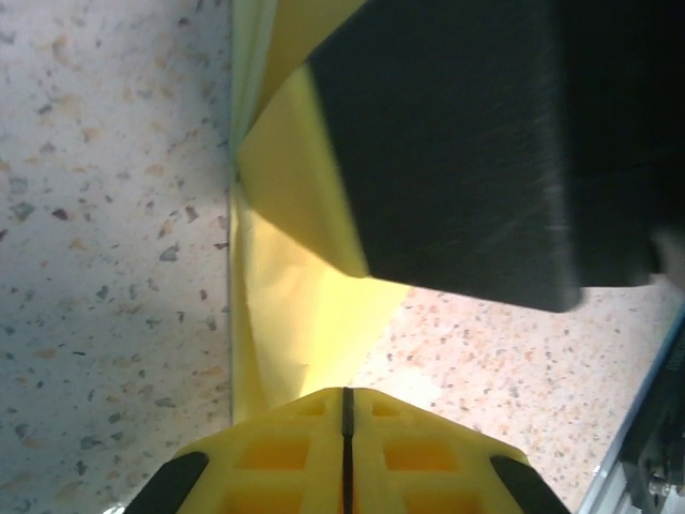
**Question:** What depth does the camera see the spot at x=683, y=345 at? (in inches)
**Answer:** 11.6 inches

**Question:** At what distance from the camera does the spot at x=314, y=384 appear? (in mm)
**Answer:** 114 millimeters

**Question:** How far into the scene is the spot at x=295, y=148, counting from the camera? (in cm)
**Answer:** 6.9 centimeters

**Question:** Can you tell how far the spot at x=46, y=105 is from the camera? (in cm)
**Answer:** 7.5 centimeters

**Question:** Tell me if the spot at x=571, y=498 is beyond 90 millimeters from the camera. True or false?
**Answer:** true

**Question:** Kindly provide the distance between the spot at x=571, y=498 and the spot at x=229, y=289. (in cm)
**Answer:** 22.2 centimeters

